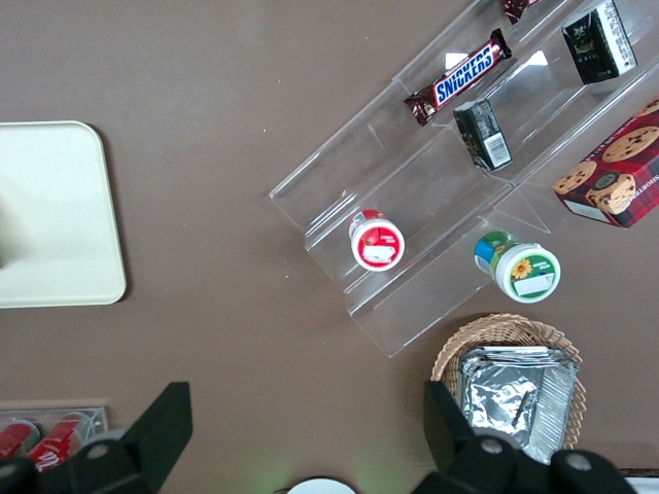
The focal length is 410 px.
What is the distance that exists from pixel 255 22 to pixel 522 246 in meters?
0.404

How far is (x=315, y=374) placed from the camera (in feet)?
2.079

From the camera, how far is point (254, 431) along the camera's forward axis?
0.658 m

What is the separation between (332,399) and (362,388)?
2.07 inches

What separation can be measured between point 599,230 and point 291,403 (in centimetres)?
52.7

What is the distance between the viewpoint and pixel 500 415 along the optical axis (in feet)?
1.953

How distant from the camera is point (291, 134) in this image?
0.540 m

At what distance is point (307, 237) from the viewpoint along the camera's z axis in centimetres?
56.7

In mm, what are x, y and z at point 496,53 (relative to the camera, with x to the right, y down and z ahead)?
(173, -206, 442)

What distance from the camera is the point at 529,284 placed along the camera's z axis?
356 mm

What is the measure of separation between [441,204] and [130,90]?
43.3 centimetres

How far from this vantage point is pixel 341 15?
1.652ft

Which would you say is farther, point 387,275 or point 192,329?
point 192,329

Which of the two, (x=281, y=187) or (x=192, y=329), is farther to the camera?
(x=192, y=329)

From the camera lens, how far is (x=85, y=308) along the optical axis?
59.7cm

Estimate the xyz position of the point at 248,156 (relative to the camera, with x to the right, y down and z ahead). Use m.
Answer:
(-0.116, -0.116, 0.545)

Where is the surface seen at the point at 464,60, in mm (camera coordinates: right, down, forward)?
(142, -202, 451)

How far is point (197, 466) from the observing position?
2.201 feet

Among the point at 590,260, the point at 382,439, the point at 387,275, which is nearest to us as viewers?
the point at 387,275

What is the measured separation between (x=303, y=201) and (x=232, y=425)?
14.96 inches

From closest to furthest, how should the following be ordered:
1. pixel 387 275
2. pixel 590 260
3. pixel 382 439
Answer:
pixel 387 275 → pixel 590 260 → pixel 382 439

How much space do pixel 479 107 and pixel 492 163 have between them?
0.059 meters
